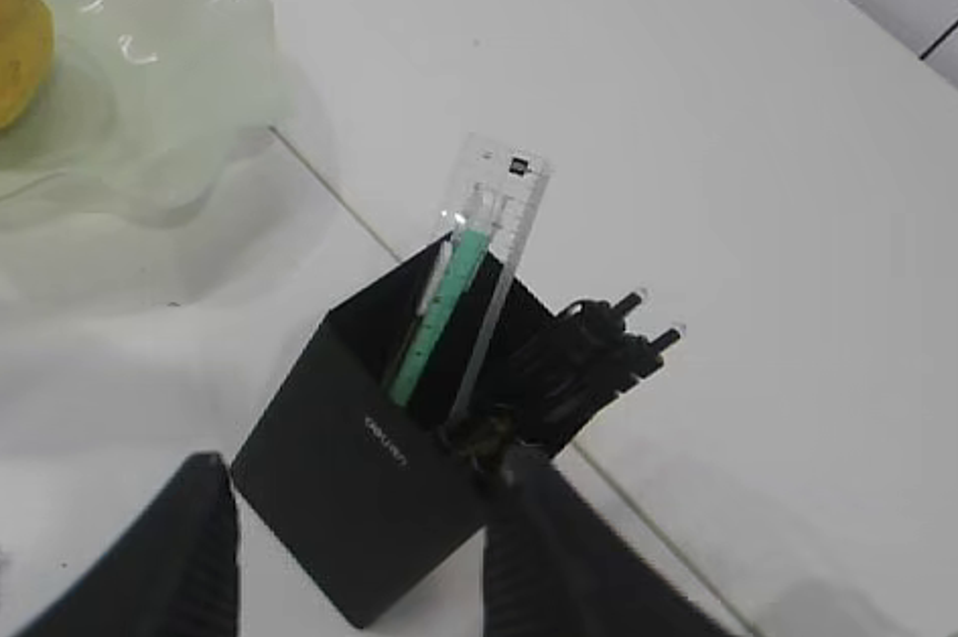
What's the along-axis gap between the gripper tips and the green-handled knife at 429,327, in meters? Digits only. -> 0.196
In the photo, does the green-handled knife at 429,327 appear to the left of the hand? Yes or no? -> No
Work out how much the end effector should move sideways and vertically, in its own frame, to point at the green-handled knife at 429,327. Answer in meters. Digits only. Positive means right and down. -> 0.027, 0.083
